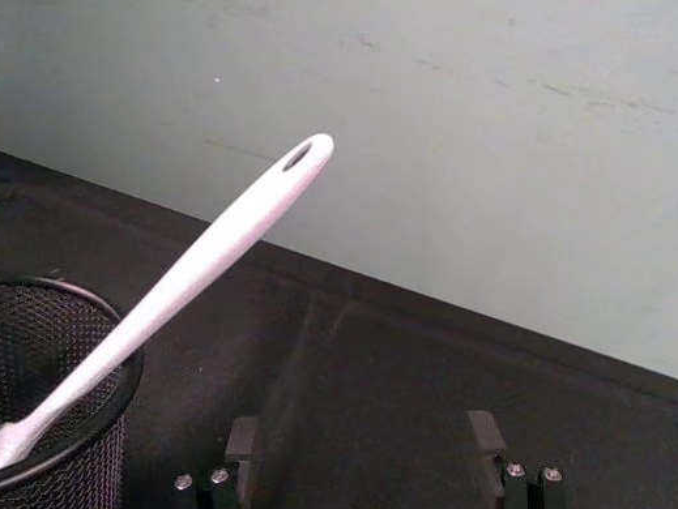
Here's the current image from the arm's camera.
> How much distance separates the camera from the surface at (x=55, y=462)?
about 12.2 centimeters
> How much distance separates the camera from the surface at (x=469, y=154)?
about 65.6 centimeters
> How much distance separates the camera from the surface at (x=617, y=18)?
about 55.0 centimeters
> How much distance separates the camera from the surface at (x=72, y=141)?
about 80.5 centimeters
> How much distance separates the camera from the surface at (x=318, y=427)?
about 28.6 centimeters
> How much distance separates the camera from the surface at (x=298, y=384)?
about 30.8 centimeters
